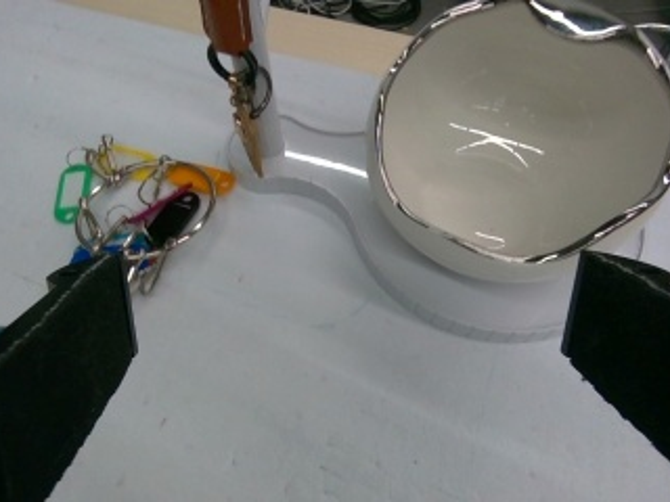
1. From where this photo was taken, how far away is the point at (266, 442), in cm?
I'd say 22.6 centimetres.
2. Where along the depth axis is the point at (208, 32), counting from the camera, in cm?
The camera is 20.3 centimetres from the point at (208, 32).
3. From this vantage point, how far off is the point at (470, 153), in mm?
I'd estimate 273 millimetres.
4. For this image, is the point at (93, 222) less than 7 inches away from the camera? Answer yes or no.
no
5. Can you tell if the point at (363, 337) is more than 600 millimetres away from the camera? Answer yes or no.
no
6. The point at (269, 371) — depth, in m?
Approximately 0.243 metres.
